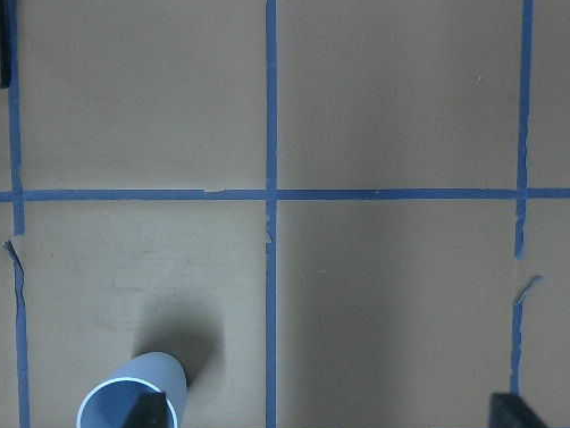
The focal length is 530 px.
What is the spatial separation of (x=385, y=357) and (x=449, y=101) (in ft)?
0.833

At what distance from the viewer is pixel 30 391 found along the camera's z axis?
0.513 metres

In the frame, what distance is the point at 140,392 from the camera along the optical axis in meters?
0.498

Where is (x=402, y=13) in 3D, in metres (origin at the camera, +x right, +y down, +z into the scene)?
(0.110, -0.189, 0.492)

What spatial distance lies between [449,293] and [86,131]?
1.248 feet

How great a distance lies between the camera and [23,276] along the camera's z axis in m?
0.505

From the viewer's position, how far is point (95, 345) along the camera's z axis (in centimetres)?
51.1

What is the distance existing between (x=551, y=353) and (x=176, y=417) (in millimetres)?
362

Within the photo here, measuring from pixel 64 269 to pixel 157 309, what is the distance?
0.097 meters

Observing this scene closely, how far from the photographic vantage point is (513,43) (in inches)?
19.50

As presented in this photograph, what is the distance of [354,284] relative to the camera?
0.509 m

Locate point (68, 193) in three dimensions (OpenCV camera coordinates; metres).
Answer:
(-0.206, -0.019, 0.500)

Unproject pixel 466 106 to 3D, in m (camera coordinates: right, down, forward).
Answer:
(0.172, -0.103, 0.499)

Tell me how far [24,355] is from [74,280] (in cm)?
8.9

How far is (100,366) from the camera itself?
51.2cm

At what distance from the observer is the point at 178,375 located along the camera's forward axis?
1.600 ft

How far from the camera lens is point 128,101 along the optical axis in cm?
49.5

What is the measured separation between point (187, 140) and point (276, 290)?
16.7cm
